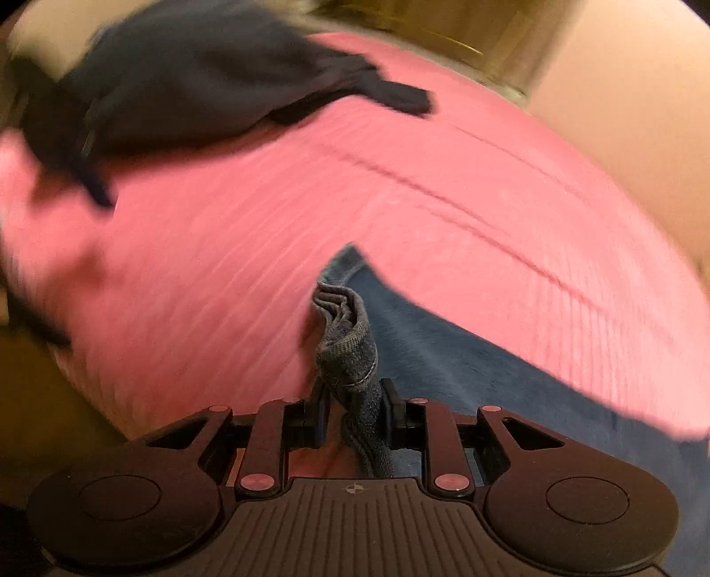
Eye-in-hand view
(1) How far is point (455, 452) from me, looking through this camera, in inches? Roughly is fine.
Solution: 3
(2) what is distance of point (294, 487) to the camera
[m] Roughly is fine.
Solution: 0.06
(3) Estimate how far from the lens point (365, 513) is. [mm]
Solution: 50
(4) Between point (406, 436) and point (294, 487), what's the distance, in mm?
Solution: 45
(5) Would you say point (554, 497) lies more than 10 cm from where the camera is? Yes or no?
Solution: No.
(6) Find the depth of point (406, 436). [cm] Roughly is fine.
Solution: 9
